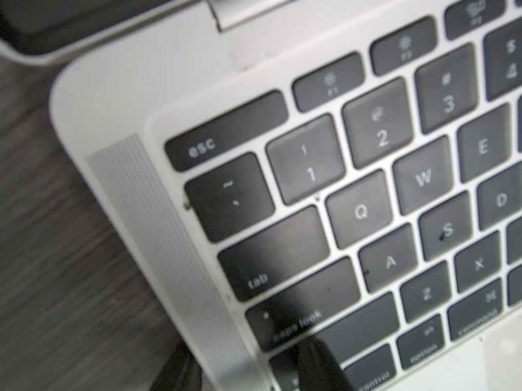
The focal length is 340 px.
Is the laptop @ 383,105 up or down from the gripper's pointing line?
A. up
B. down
A
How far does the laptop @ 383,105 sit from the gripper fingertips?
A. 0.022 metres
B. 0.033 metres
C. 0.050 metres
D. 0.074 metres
D
